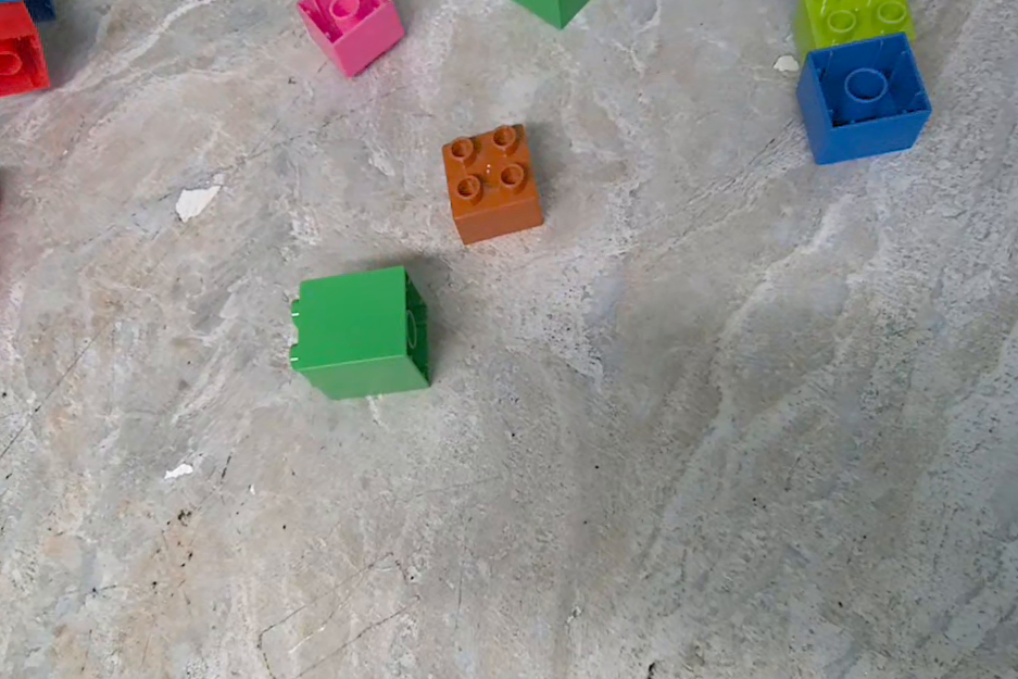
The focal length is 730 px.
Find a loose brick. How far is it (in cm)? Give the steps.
Location: (362, 332)
Edges: (350, 274), (365, 397)
Apparent size = sqrt((365 - 350)^2 + (397 - 274)^2) = 124 px
Physical size: about 4.2 cm
Distance from the camera = focal length * physical size / apparent size = 730 * 4.2 / 124 = 24.7 cm
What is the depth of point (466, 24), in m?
0.329
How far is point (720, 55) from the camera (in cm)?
29.8
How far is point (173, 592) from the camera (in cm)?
26.1
